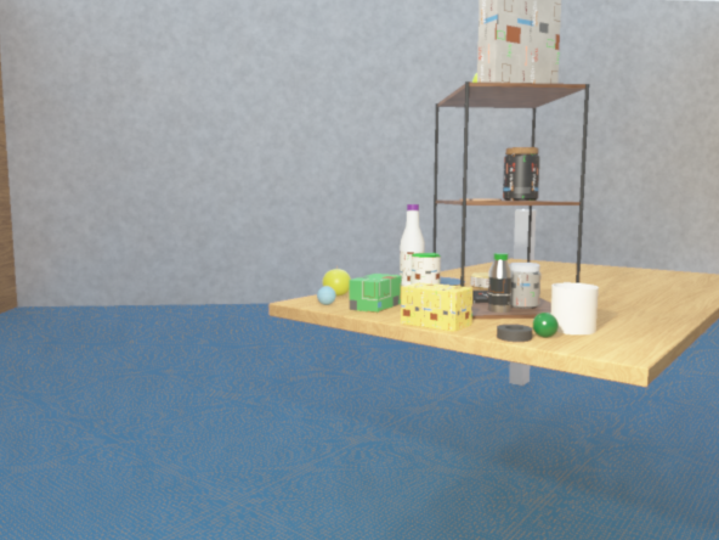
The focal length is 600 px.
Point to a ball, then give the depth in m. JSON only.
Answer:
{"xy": [545, 325], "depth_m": 1.052}

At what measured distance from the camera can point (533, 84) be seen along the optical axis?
3.882 ft

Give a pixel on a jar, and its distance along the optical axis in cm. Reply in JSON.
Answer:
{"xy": [521, 174], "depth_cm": 135.0}

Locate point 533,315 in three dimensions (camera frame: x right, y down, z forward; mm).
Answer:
(363, 95, 1243)

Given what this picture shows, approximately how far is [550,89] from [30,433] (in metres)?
2.16

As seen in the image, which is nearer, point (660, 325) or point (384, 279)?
point (660, 325)

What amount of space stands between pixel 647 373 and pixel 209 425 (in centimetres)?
182.6

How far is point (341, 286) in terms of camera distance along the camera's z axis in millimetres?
1478

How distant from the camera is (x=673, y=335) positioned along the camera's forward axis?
43.33 inches

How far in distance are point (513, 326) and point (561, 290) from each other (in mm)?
118

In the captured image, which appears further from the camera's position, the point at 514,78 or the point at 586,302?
the point at 514,78

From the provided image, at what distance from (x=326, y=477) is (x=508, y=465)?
0.61 meters

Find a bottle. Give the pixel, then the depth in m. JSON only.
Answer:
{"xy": [499, 285], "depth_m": 1.256}

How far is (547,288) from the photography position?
5.370 feet

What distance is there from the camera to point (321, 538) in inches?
61.95

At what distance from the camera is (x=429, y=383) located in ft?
9.37

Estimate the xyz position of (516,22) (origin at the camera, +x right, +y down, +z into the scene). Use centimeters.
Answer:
(31.7, -49.8, 120.4)

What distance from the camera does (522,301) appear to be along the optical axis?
129.8cm

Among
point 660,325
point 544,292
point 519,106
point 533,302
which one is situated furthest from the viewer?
point 544,292

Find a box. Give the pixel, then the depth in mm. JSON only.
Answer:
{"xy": [436, 305], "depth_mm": 1139}

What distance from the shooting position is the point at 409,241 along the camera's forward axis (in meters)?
1.47
